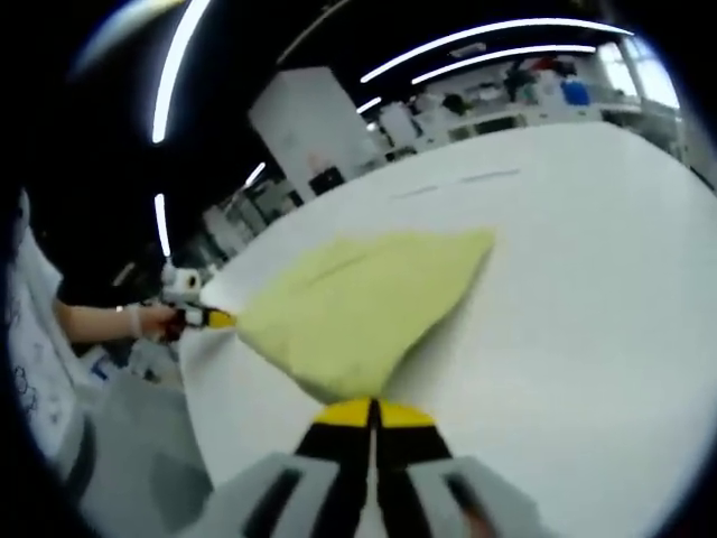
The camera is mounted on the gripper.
Compute the depth of the pale yellow garment at 359,303 in camera coordinates.
Answer:
The depth is 0.22 m.
Measure the straight-line distance from the point at 286,119 to the pale yellow garment at 359,303.
Answer:
roughly 3.29 m
Is the point at 552,401 nearer than 0.2 m to the camera or not?
Answer:
Yes
How far does the camera sit from the point at 286,109?
Answer:
Around 2.25 m.
